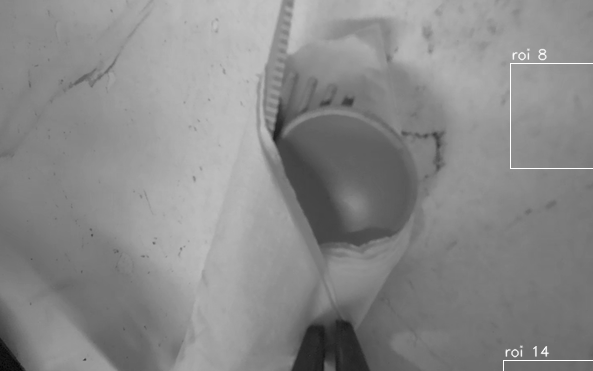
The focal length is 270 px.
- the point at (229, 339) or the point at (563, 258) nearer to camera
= point at (563, 258)
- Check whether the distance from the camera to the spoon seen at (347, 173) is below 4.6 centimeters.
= no
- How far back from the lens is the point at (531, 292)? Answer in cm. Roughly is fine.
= 6
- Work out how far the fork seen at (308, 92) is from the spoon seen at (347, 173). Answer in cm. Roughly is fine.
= 2
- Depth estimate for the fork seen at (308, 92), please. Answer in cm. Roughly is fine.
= 7
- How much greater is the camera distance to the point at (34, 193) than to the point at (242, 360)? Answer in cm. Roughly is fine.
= 13
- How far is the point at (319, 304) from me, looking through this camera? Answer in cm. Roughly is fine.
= 8
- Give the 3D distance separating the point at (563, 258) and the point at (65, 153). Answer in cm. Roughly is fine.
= 25
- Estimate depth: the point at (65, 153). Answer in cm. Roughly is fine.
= 19
